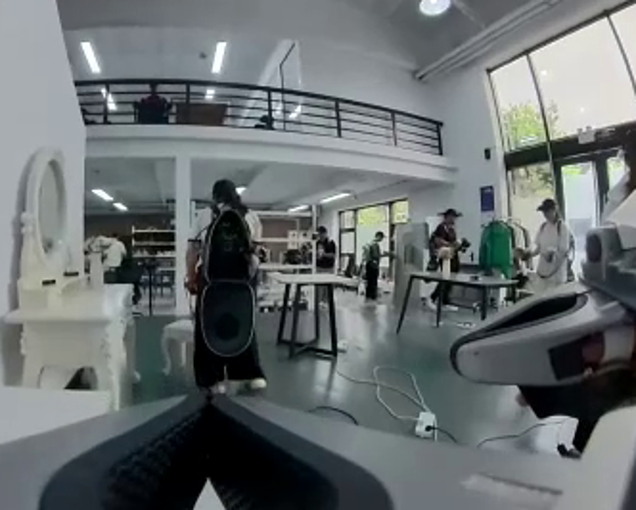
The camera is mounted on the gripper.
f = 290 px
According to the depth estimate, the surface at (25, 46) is 0.68 m from the camera.
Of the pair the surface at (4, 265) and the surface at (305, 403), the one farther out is the surface at (305, 403).
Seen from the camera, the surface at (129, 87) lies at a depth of 3.36 m.
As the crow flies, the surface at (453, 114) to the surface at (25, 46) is 6.84 m.
